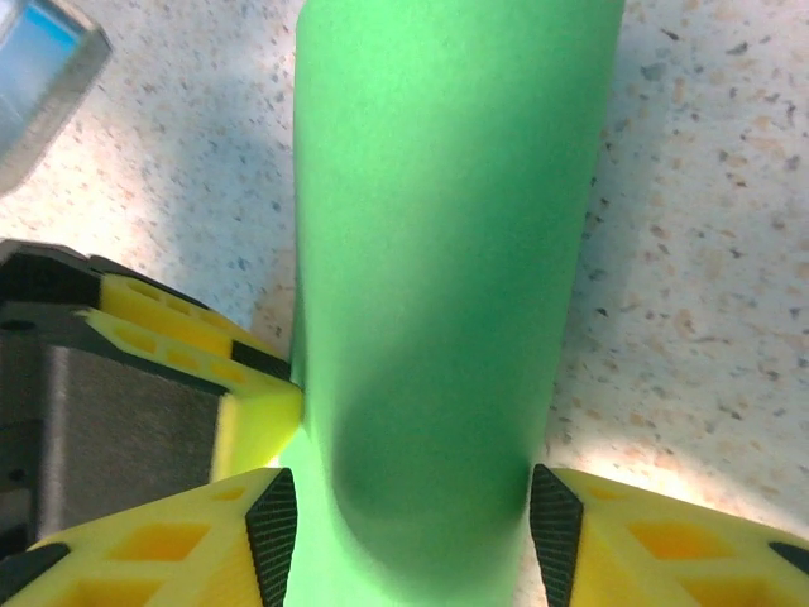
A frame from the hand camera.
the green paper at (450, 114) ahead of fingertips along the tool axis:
0.020 meters
